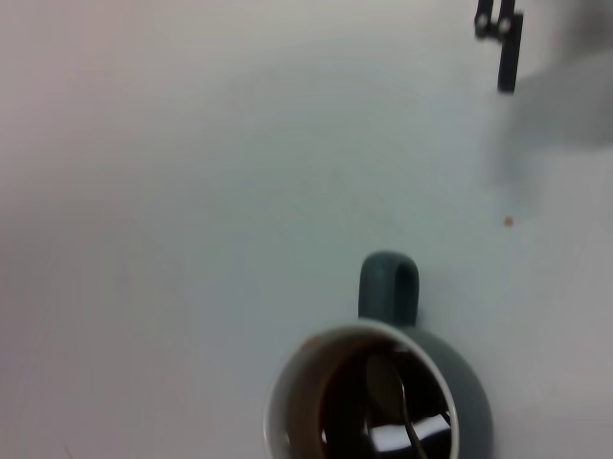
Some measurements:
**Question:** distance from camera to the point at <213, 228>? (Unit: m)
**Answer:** Close to 0.380 metres.

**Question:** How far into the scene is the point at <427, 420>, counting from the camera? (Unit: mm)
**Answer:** Approximately 286 millimetres.

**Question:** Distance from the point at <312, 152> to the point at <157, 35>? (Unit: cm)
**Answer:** About 16.9 centimetres.

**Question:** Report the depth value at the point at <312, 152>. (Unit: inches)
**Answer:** The camera is 14.5 inches from the point at <312, 152>.

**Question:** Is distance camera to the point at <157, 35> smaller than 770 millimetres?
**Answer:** Yes.

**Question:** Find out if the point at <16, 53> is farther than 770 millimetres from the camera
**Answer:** No.

